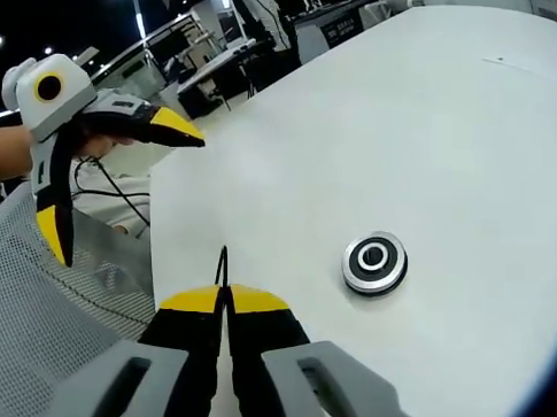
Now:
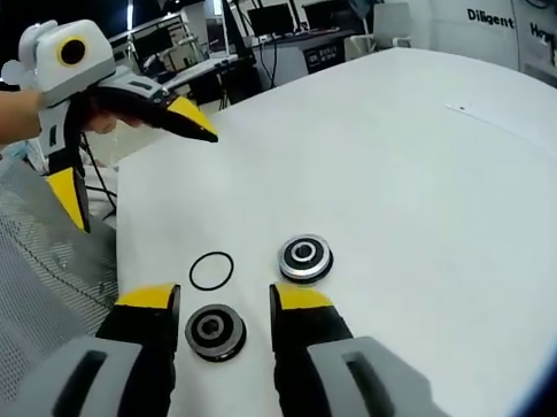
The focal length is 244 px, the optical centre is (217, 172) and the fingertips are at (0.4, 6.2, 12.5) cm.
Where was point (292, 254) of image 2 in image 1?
[359, 261]
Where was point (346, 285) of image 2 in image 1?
[424, 292]
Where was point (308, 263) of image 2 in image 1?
[380, 272]
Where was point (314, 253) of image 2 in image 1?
[386, 257]
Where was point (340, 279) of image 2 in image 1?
[417, 286]
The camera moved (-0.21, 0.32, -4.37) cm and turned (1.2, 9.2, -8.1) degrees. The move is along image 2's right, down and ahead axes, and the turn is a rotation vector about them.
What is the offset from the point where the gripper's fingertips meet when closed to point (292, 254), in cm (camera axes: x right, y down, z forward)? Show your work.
In image 1: (359, 261)
Lens distortion: too large to triangulate
Depth by eye ≈ 17.4 cm
Right of the camera ≈ 5.7 cm
Down from the camera ≈ 6.3 cm
From the fingertips = (right, down, depth) - fingertips = (5.7, 6.3, 17.4) - (0.4, 6.2, 12.5) = (5.3, 0.1, 4.9) cm
Is that point where the fingertips would close? no
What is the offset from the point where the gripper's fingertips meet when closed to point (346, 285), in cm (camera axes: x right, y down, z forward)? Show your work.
In image 1: (424, 292)
Lens distortion: too large to triangulate
Depth by eye ≈ 15.0 cm
Right of the camera ≈ 9.6 cm
Down from the camera ≈ 8.5 cm
From the fingertips = (right, down, depth) - fingertips = (9.6, 8.5, 15.0) - (0.4, 6.2, 12.5) = (9.2, 2.3, 2.5) cm
Is that point where the fingertips would close? no
